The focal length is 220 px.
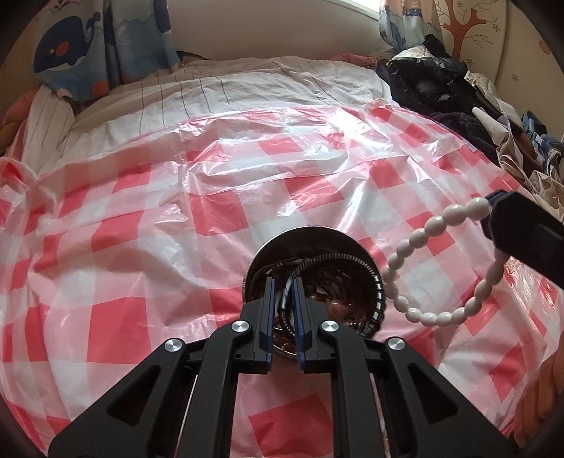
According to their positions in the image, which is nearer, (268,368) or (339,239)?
(268,368)

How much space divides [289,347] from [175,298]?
98 millimetres

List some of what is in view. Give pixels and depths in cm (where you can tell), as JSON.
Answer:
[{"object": "white bead bracelet", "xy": [437, 254]}, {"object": "checked plastic sheet", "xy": [140, 225], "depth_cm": 17.6}]

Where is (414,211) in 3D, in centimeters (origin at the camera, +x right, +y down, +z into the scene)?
(16.5, -2.2, 23.3)

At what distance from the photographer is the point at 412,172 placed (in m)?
0.28

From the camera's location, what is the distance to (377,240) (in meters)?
0.21

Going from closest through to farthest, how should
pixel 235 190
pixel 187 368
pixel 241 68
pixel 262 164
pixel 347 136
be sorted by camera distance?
pixel 187 368 → pixel 235 190 → pixel 262 164 → pixel 347 136 → pixel 241 68

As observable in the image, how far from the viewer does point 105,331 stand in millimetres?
113

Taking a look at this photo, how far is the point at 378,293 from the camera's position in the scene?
130mm

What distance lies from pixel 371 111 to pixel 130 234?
56.5 centimetres

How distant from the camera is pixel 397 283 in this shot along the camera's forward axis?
17.5 centimetres

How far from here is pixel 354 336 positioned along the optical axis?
0.234 feet

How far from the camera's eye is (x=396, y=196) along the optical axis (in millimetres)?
249

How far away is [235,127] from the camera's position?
1.084 feet

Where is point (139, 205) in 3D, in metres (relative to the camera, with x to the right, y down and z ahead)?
(-0.158, -0.028, 0.207)

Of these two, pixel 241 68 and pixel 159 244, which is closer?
pixel 159 244

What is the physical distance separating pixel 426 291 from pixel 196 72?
0.81 m

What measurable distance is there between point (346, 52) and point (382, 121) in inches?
28.47
